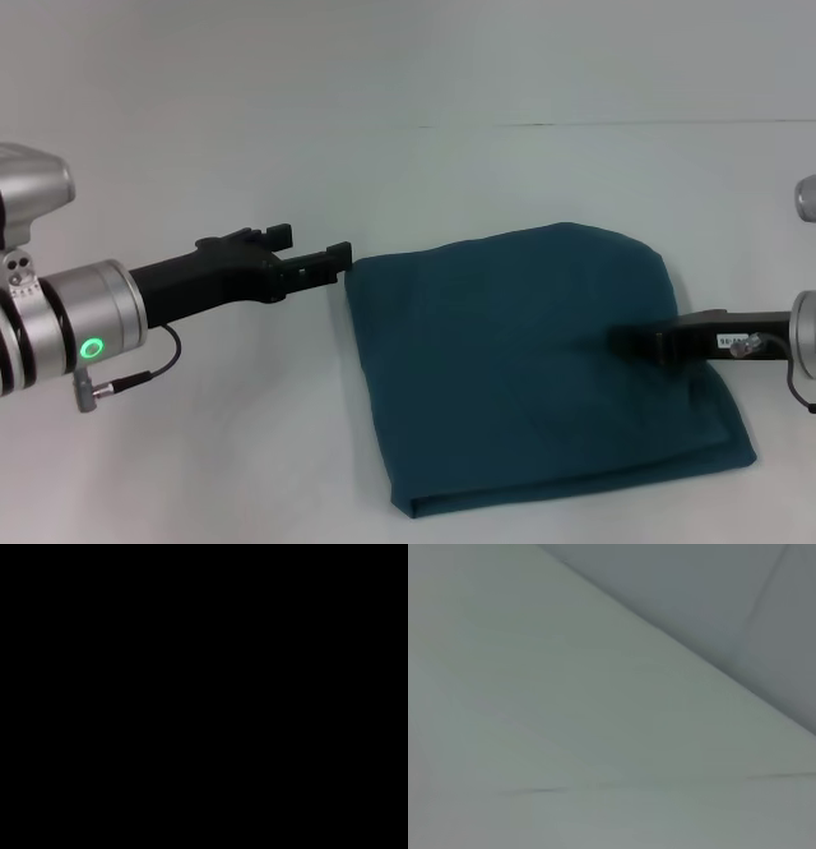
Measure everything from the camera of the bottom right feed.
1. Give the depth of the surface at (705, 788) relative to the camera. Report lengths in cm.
Roughly 62.4 cm.
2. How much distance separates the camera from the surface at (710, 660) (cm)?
Around 99.5 cm.
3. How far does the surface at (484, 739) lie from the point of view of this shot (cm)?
Looks like 53.0 cm.
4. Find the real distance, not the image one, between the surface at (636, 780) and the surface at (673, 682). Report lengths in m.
My estimate is 0.280 m.
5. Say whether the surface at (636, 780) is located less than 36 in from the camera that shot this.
Yes.
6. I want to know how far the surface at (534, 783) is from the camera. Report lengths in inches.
Roughly 19.9 in.
